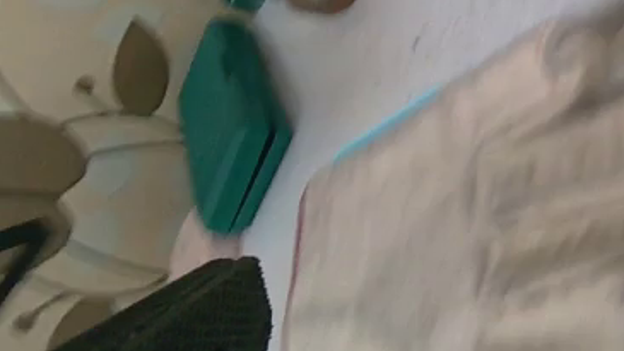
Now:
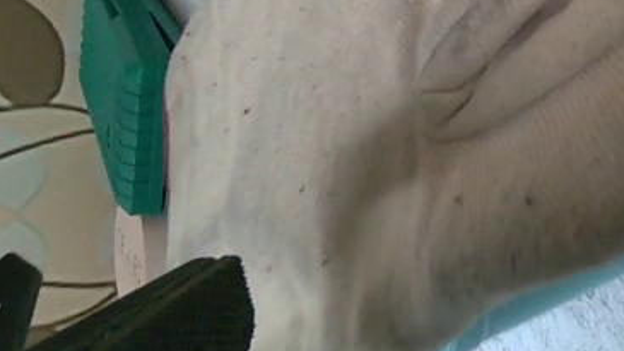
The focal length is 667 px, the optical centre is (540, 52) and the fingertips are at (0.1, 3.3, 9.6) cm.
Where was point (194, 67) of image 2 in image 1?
[333, 199]
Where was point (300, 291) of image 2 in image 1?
out of view
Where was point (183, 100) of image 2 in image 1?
[319, 213]
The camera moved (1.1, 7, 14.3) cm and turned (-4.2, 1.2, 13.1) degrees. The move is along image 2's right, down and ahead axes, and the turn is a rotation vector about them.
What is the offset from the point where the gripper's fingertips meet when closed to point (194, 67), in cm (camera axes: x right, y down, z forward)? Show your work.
Match in image 1: (333, 199)
Lens distortion: small
With the camera's turn undone = (333, 199) rotated by (4.2, -1.2, -13.1) degrees = (354, 194)
Shift in x = 354 - 194 = 160 px
Pixels from centre = 354 - 540 = -186 px
Depth = (focal length * move right - pixels from centre * move ahead) / shift = (667 * 1.1 - (-186) * 14.3) / 160 = (733.7 - (-2659.8)) / 160 = 3393.5 / 160 = 21.2 cm
Right of the camera = (x - centre x) * depth / focal length = (194 - 540) * 21.2 / 667 = -11.0 cm
Down from the camera = (y - centre y) * depth / focal length = (67 - 52) * 21.2 / 667 = 0.5 cm
From the fingertips = (right, down, depth) - fingertips = (-11.0, 0.5, 21.2) - (0.1, 3.3, 9.6) = (-11.1, -2.8, 11.6) cm
If I closed now, would that point be between the fingertips? no
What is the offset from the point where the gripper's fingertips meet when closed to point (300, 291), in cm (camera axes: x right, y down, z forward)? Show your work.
Match in image 1: out of view, so can't triangulate
Depth ~ 12.2 cm
Right of the camera = (x - centre x) * depth / focal length = (300 - 540) * 12.2 / 667 = -4.4 cm
Down from the camera = (y - centre y) * depth / focal length = (291 - 52) * 12.2 / 667 = 4.4 cm
From the fingertips = (right, down, depth) - fingertips = (-4.4, 4.4, 12.2) - (0.1, 3.3, 9.6) = (-4.5, 1.1, 2.6) cm
If I closed now, would that point be between the fingertips? no
